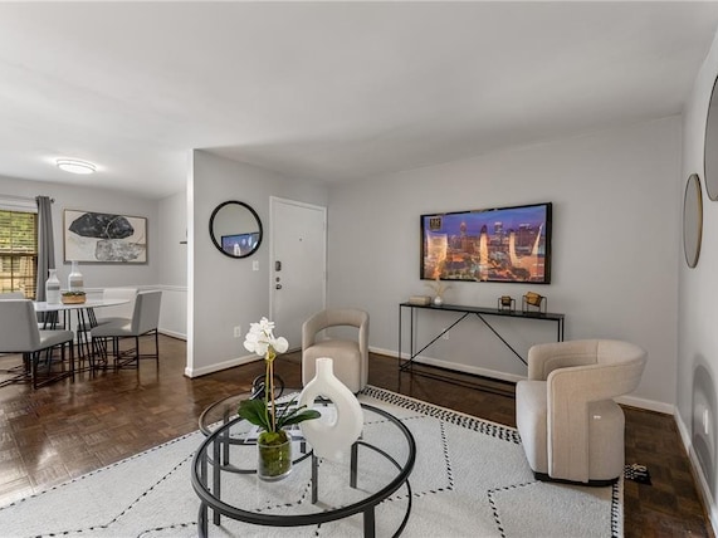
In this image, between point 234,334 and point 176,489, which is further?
point 234,334

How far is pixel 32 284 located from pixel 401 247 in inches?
196

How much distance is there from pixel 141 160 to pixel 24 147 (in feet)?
3.13

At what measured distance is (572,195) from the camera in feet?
10.3

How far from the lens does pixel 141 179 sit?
184 inches

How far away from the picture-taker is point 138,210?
18.8ft

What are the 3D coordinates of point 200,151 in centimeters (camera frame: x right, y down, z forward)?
(-160, -118, 356)

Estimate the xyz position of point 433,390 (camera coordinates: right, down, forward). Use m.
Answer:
(0.68, 1.11, 3.24)

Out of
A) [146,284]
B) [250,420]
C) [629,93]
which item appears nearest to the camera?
[250,420]

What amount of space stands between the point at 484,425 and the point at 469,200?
224 centimetres

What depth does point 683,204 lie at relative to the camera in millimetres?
2508

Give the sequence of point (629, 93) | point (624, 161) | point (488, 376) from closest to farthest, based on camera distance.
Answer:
1. point (629, 93)
2. point (624, 161)
3. point (488, 376)

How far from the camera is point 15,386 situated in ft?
10.8

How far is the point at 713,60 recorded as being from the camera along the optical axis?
180 centimetres

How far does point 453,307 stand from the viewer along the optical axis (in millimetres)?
3590

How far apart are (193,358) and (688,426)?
3.98m

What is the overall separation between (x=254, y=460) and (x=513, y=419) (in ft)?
6.12

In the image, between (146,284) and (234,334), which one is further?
(146,284)

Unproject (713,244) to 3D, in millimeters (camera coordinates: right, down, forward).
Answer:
(1765, -122, 1755)

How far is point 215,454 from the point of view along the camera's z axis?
5.25ft

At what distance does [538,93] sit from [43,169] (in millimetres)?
5230

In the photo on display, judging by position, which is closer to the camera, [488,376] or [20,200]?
[488,376]

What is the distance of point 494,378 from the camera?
3.53 metres
